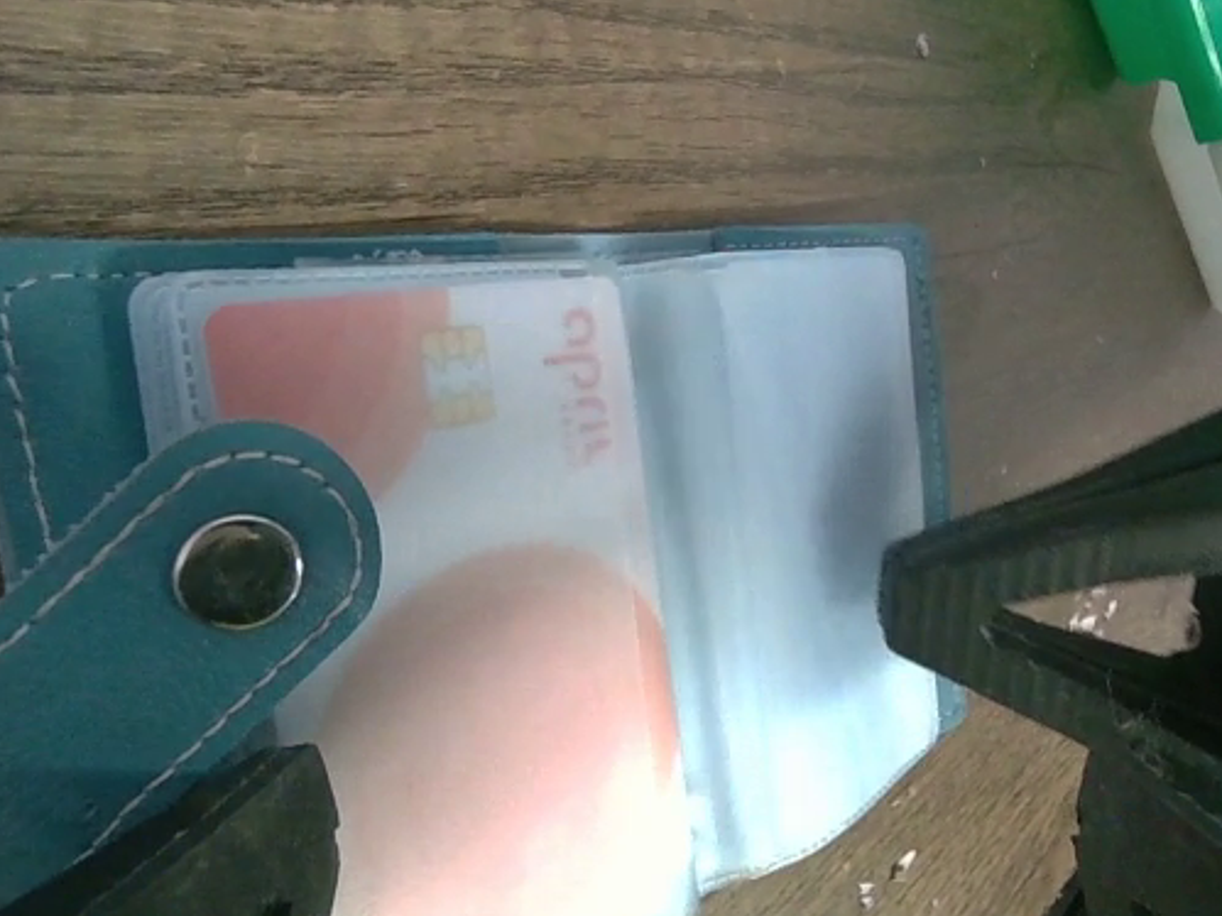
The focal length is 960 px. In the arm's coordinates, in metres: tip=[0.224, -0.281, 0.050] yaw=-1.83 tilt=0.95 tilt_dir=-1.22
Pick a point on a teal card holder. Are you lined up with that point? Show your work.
Teal card holder: pixel (55, 420)
Going straight down, the gripper lands at: (514, 750)
Offset right in the picture ≈ -0.047 m
Offset up in the picture ≈ 0.038 m
Picture right, in the arm's axes = (cos(yaw), sin(yaw)) = (cos(-1.83), sin(-1.83)) = (-0.256, -0.967)
Picture up, in the arm's axes = (-sin(yaw), cos(yaw)) = (0.967, -0.256)
Move = offset right · picture right + offset up · picture up = -0.047 · (-0.256, -0.967) + 0.038 · (0.967, -0.256) = (0.049, 0.036) m
Target = tip + move = (0.224, -0.281) + (0.049, 0.036) = (0.273, -0.245) m
Length of the move = √(0.049² + 0.036²) = 0.061 m
Lined up (within 0.02 m)? 0.061 ≥ 0.02, so no
